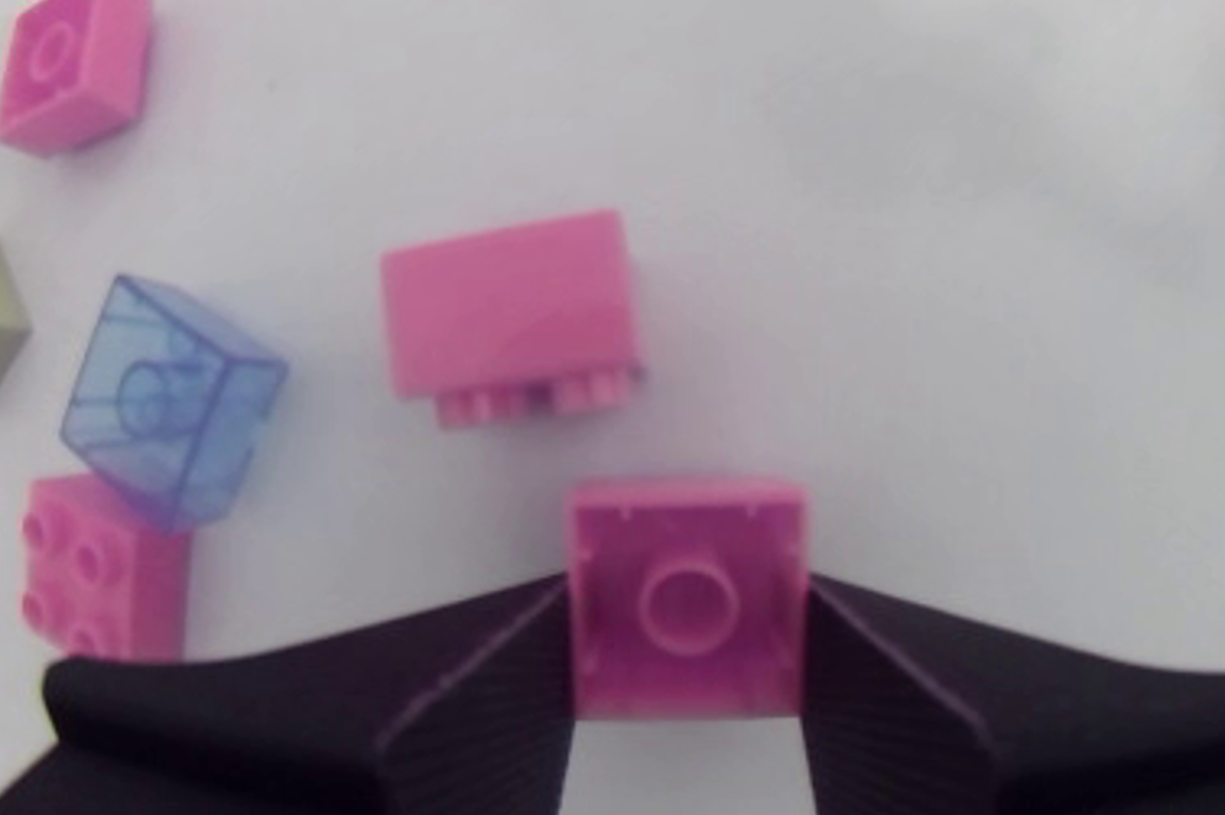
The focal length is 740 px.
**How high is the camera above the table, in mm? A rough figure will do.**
118mm.

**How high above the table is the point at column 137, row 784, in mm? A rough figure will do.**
81mm.

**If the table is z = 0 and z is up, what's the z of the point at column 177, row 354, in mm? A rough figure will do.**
22mm.

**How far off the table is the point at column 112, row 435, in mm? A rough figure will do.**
22mm.

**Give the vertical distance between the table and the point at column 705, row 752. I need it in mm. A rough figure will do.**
0mm.

